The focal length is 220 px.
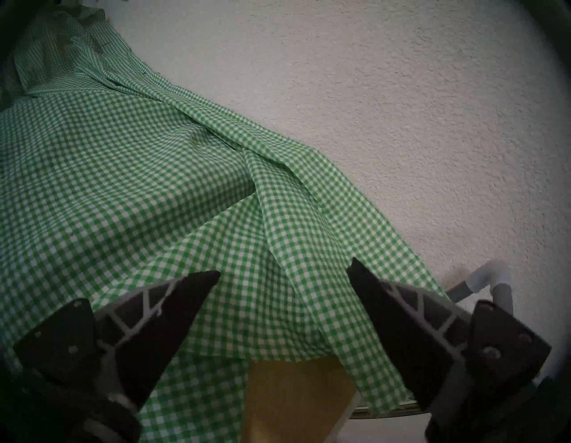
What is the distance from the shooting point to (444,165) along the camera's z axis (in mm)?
157

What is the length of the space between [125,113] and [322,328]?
0.26m

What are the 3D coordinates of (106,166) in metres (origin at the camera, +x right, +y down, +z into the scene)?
(-0.142, -0.041, 0.157)

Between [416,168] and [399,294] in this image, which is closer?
[399,294]

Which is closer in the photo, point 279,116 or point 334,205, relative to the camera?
point 334,205

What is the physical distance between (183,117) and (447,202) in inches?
10.82

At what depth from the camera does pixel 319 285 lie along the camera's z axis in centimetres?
13.4

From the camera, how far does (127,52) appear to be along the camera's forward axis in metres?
0.34

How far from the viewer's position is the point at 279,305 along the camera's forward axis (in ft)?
0.45

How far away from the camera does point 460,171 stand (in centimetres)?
15.1

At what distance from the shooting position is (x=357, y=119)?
0.18m

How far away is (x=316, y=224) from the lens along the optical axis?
16.7cm

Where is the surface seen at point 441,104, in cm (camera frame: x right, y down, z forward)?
(11.8, -8.4, 14.1)

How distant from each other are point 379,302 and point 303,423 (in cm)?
8.2

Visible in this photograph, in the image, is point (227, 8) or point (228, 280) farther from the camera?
point (227, 8)

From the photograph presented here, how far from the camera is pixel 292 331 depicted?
129mm

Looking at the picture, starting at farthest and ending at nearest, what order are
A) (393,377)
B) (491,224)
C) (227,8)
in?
(227,8)
(491,224)
(393,377)

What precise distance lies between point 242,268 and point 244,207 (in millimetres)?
53

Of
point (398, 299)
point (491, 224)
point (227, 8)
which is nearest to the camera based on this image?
point (398, 299)

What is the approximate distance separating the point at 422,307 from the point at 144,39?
0.51m

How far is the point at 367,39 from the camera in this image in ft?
0.49

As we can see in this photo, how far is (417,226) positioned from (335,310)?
12.2cm

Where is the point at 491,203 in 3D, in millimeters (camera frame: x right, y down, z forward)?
(165, -11, 144)
